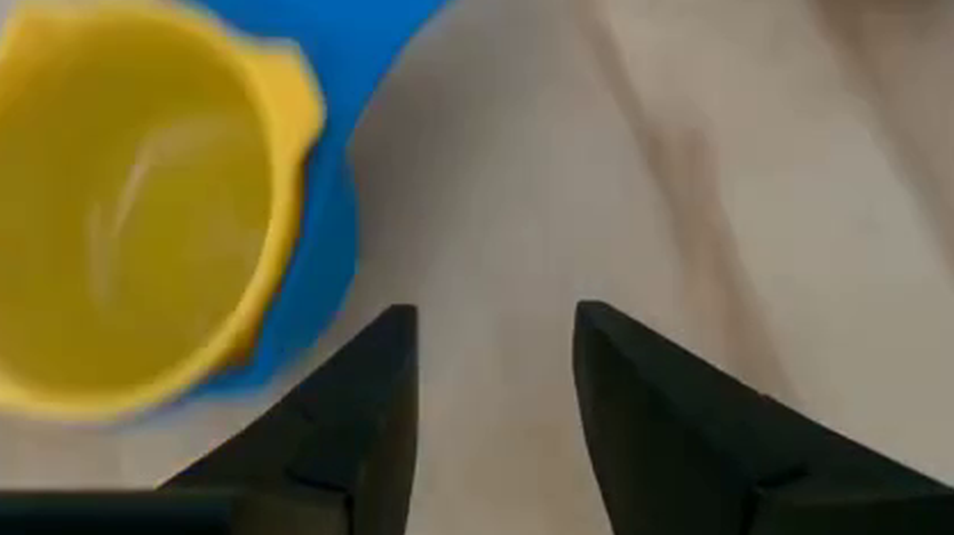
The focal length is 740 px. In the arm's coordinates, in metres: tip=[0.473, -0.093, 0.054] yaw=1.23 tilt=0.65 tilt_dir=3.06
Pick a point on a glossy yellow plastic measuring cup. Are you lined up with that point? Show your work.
Glossy yellow plastic measuring cup: pixel (44, 286)
Going straight down, the gripper lands at: (528, 370)
Offset right in the picture ≈ -0.093 m
Offset up in the picture ≈ 0.016 m
Picture right, in the arm's axes = (cos(yaw), sin(yaw)) = (cos(1.23), sin(1.23)) = (0.334, 0.942)
Picture up, in the arm's axes = (-sin(yaw), cos(yaw)) = (-0.942, 0.334)
Move = offset right × picture right + offset up × picture up = -0.093 × (0.334, 0.942) + 0.016 × (-0.942, 0.334) = (-0.046, -0.082) m
Goal = tip + move = (0.473, -0.093) + (-0.046, -0.082) = (0.427, -0.175) m
Distance to move = √((-0.046)² + (-0.082)²) = 0.094 m
Lined up (within 0.02 m)? 0.094 ≥ 0.02, so no
